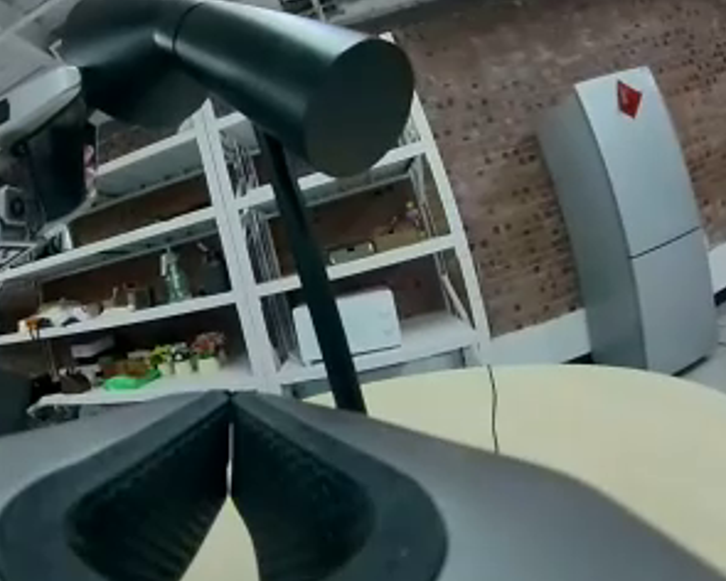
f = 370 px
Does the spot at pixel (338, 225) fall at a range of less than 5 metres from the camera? yes
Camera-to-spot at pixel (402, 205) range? 2.26 metres
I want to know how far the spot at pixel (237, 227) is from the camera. 1.63 metres
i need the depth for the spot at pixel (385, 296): 1.69 metres
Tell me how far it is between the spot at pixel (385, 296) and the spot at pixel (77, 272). 2.26 metres
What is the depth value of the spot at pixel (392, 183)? 2.24 metres
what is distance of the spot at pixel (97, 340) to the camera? 2.14 metres
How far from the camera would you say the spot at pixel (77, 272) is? 2.23 metres
